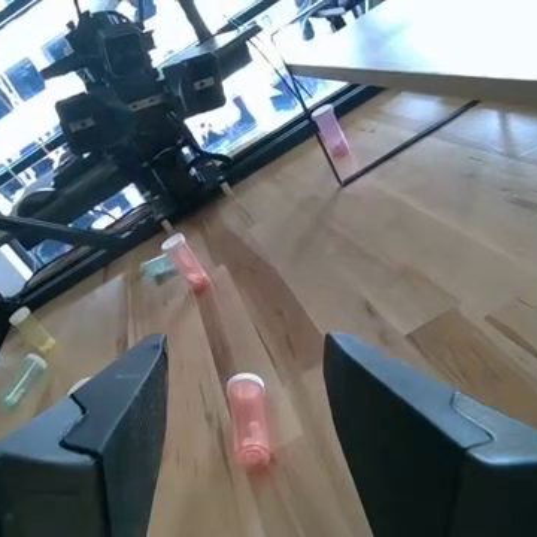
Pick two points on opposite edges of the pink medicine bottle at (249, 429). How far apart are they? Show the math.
Physical span ≈ 6.4 cm
Opposite edges: (244, 373), (253, 469)
Apparent span = sqrt((253 - 244)^2 + (469 - 373)^2) = 96 px
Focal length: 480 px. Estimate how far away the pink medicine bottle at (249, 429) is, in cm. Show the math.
Distance from the camera = focal length * physical span / apparent span = 480 * 6.4 / 96 = 32.0 cm
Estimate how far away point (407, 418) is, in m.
0.072
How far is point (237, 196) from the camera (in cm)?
70.3
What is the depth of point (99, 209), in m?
1.101
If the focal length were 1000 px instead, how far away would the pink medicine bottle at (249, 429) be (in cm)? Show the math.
Distance from the camera = focal length * physical span / apparent span = 1000 * 6.4 / 96 = 66.7 cm
